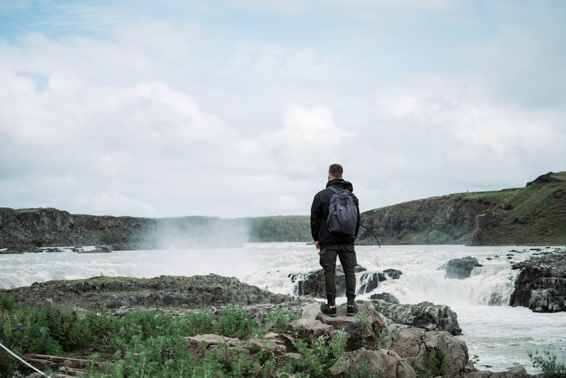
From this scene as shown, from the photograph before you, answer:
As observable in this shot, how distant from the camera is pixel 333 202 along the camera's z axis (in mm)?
7922

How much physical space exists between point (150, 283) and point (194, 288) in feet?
11.5

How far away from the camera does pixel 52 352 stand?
6738mm

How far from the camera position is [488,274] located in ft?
106

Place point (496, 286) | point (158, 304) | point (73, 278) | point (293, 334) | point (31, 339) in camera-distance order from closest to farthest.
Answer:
point (31, 339) < point (293, 334) < point (158, 304) < point (496, 286) < point (73, 278)

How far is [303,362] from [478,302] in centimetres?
2698

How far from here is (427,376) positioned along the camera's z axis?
27.8ft

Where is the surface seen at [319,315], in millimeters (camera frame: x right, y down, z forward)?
(723, 2511, 8656)

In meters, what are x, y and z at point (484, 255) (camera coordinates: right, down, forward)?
(23.26, 7.63, 50.38)

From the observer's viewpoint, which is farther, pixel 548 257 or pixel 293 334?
pixel 548 257

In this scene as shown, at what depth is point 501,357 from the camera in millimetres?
15297

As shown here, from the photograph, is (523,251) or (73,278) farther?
(523,251)

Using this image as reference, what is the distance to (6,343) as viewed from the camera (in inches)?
243

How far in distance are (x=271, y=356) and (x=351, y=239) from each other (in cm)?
255

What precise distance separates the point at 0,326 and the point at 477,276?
32.2 m

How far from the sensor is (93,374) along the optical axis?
425 cm

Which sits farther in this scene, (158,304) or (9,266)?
(9,266)

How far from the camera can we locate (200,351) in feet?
21.6

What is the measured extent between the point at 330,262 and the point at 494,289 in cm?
2599

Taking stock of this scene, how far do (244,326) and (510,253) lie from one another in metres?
54.2

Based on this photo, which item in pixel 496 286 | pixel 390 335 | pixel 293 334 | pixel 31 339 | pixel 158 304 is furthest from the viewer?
pixel 496 286

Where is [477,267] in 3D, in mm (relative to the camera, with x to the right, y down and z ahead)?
(15237, 6148, 34156)

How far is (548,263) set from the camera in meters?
31.0
